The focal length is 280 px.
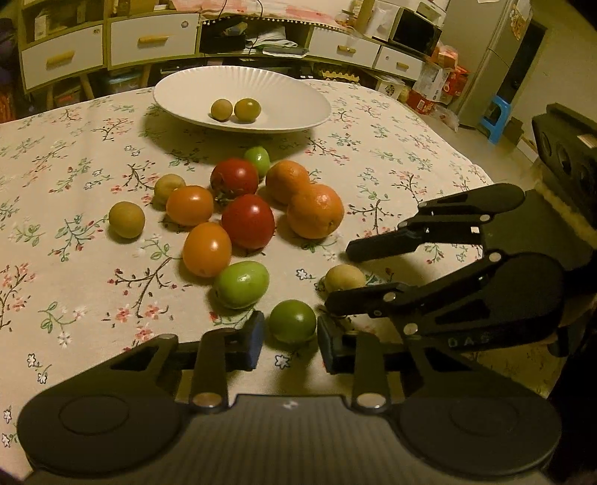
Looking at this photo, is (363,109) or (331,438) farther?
(363,109)

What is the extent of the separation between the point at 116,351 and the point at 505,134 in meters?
3.96

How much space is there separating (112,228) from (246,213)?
106 mm

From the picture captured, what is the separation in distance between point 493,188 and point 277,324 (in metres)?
0.18

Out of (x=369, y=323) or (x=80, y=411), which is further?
(x=369, y=323)

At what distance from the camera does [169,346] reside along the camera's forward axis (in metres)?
0.09

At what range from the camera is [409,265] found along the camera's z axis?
22.1cm

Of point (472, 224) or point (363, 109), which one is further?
point (363, 109)

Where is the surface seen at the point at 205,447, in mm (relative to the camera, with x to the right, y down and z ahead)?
(-17, 38, 44)

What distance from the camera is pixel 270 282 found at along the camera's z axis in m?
0.19

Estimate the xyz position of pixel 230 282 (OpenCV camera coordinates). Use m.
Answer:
(-0.034, 0.015, 0.156)

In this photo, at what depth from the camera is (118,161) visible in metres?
0.22

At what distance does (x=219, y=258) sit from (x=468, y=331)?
0.14 metres

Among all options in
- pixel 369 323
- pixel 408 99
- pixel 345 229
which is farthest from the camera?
pixel 408 99

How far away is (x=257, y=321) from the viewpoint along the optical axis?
0.417 feet

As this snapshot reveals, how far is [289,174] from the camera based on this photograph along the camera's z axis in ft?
0.70

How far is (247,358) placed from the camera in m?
0.10

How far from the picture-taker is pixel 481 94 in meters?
1.58

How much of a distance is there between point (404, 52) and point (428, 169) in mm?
1588

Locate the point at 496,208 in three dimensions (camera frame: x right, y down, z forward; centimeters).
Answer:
(13.2, -3.0, 14.1)

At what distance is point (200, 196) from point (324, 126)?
0.761 ft

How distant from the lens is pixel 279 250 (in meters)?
0.20

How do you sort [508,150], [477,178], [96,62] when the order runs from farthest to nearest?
[508,150] → [96,62] → [477,178]
